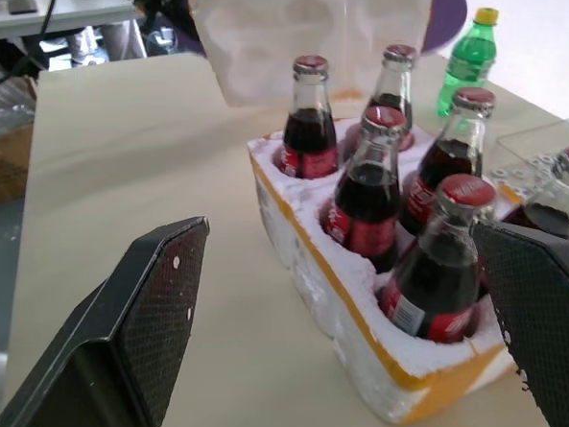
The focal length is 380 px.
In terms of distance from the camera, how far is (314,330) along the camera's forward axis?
12.61 inches

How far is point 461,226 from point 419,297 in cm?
5.0

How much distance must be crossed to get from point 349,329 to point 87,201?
1.151 feet

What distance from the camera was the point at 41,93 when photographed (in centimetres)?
66.2

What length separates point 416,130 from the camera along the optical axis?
0.368 metres

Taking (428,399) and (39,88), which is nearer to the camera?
(428,399)

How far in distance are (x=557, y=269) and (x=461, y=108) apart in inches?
8.67

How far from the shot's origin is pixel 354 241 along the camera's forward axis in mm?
272

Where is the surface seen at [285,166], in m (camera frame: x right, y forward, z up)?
(0.001, 0.337, 0.042)

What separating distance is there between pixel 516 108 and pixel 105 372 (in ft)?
2.326

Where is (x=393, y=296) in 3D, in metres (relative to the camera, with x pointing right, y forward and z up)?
(0.066, 0.228, -0.050)

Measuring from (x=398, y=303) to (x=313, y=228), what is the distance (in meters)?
0.085

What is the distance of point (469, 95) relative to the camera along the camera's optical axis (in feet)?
0.841

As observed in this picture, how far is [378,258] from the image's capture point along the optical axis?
28.2 cm

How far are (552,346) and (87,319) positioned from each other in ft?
0.266

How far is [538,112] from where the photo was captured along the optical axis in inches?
23.57

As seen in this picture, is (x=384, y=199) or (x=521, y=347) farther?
(x=384, y=199)

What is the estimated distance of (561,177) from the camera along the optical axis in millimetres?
209

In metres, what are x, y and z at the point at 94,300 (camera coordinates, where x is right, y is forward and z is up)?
(-0.032, 0.063, -0.015)

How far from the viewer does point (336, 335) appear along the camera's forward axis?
0.930ft

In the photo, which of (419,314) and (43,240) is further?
(43,240)

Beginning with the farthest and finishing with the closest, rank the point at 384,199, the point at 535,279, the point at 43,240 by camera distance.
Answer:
the point at 43,240
the point at 384,199
the point at 535,279

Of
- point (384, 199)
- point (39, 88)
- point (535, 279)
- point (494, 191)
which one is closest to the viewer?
point (535, 279)
